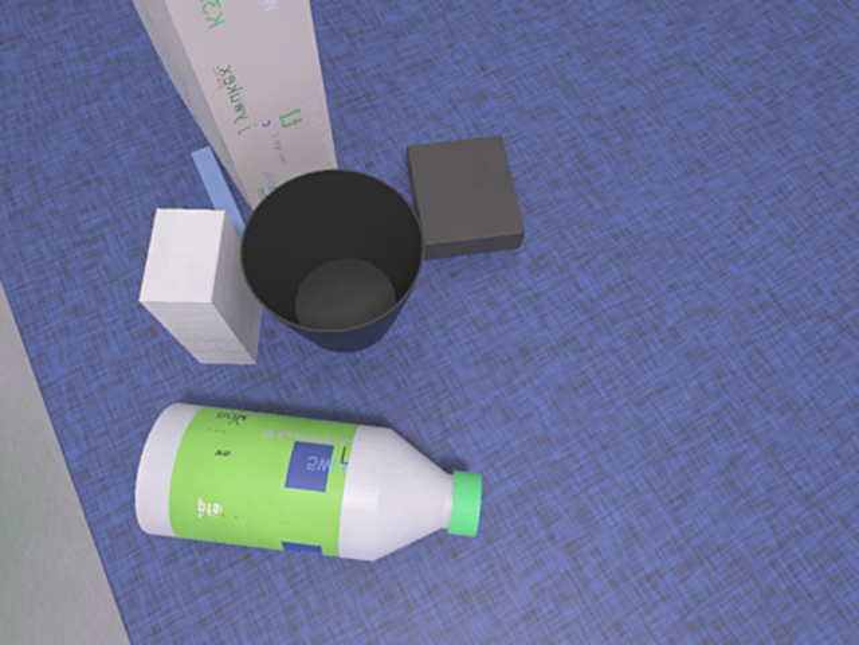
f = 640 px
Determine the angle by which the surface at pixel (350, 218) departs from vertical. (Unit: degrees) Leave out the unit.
12

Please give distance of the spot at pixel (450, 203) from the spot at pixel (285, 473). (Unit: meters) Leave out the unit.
0.190

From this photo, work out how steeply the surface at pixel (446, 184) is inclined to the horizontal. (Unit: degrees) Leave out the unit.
0

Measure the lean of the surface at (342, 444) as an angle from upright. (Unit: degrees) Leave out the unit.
57

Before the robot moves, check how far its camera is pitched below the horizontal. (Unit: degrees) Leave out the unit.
68

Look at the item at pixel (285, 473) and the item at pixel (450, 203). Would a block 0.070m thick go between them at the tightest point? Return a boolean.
True

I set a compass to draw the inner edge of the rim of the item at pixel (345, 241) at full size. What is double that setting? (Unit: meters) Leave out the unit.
0.089

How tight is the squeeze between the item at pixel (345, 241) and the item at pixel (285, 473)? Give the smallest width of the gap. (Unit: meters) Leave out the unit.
0.039

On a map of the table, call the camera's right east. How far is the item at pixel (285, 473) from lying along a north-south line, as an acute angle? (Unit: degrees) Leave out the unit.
88

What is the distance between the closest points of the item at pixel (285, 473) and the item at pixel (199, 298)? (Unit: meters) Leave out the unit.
0.032

